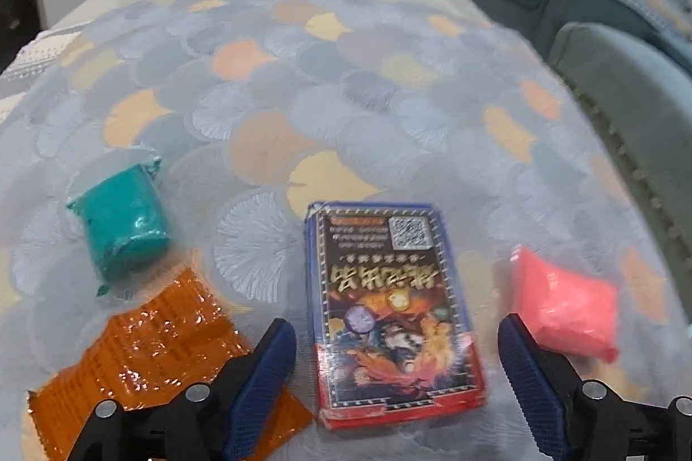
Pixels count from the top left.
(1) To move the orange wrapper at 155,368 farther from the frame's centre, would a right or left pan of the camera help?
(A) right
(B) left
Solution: (A) right
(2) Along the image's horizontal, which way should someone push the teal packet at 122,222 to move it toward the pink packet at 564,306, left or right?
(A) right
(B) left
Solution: (A) right
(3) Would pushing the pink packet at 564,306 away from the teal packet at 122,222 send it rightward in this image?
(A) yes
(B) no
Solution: (A) yes
